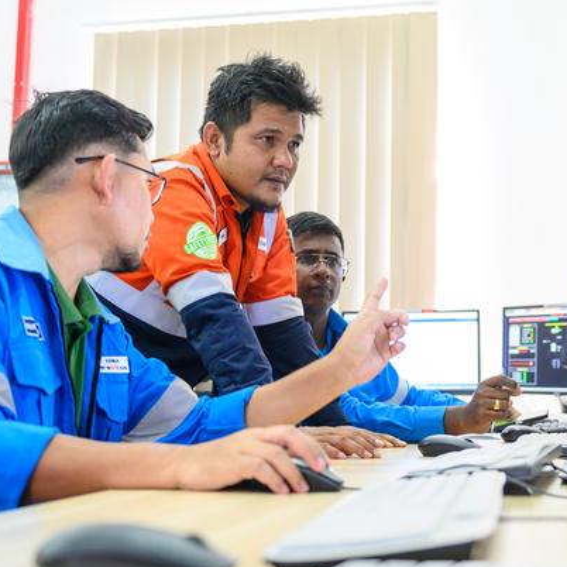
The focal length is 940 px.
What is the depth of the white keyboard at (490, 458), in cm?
117.8
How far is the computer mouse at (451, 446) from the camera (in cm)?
154.7
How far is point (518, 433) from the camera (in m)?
2.084
